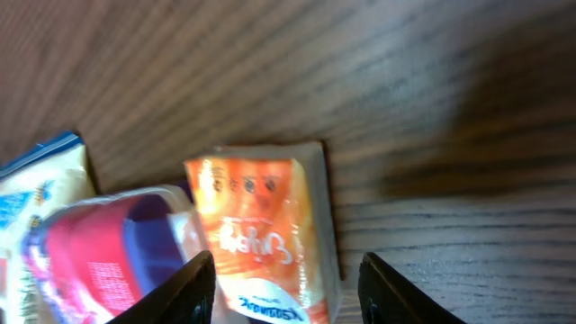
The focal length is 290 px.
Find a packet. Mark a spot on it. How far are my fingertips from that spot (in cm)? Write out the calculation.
Where the fingertips would meet: pixel (284, 268), depth ≈ 9.5 cm
Packet: pixel (258, 184), depth ≈ 10.1 cm
Forward = object depth − fingertip depth = 10.1 − 9.5 = 0.6 cm
Right of the fingertips ≈ -0.9 cm
Down from the fingertips ≈ -2.7 cm
Distance = √(forward² + right² + down²) = √(0.6² + (-0.9)² + (-2.7)²) = 2.9 cm
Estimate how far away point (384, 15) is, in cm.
9.3
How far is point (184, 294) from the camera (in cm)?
6.9
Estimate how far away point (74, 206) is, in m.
0.160
